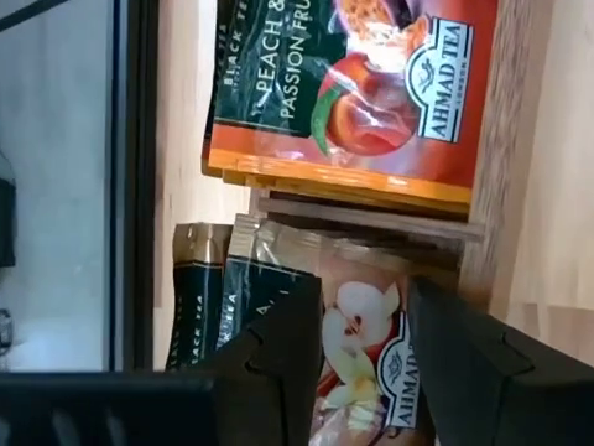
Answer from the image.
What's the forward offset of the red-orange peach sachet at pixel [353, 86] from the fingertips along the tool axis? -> around 10 millimeters
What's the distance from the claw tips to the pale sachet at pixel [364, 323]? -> around 10 millimeters
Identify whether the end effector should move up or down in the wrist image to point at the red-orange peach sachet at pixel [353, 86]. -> up
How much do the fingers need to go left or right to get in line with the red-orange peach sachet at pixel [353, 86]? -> left 4 millimeters
